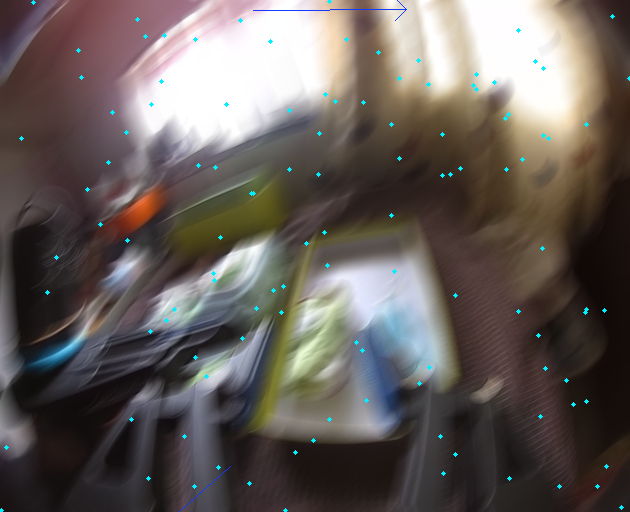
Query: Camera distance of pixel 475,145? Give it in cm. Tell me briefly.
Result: It's roughly 40.6 cm from the lens.
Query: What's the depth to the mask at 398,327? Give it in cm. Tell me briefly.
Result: Its depth is about 20.4 cm.
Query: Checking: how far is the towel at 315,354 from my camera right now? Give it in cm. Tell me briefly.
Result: Roughly 20.1 cm from the viewpoint.
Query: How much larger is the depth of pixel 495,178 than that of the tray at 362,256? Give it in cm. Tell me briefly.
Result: Approximately 14.7 cm.
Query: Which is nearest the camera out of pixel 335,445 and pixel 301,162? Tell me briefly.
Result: Pixel 335,445 sits closer.
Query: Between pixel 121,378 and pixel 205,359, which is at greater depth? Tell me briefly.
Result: Pixel 205,359 is the more distant one.
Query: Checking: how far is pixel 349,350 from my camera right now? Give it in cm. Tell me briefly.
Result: Around 23.8 cm.
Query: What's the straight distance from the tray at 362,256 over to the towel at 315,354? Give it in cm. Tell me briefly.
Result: roughly 18.9 cm
